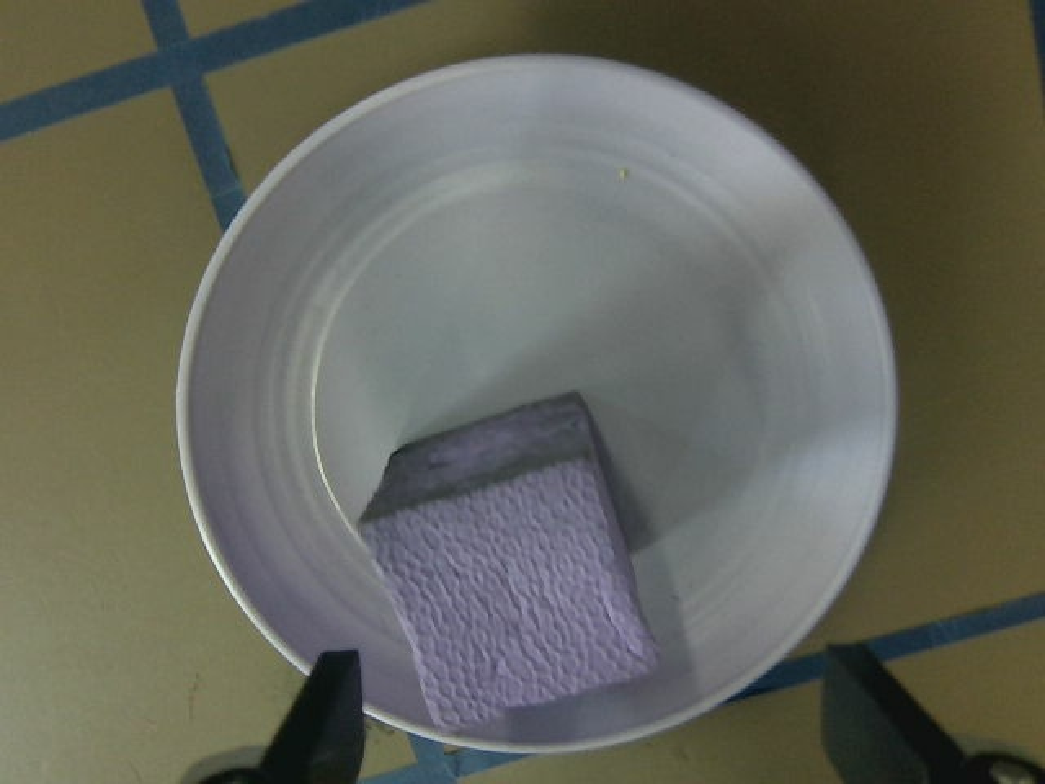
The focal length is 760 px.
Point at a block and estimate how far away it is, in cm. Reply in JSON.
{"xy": [515, 590], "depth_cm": 17.7}
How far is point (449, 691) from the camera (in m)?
0.181
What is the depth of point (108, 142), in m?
0.218
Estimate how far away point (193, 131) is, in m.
0.218
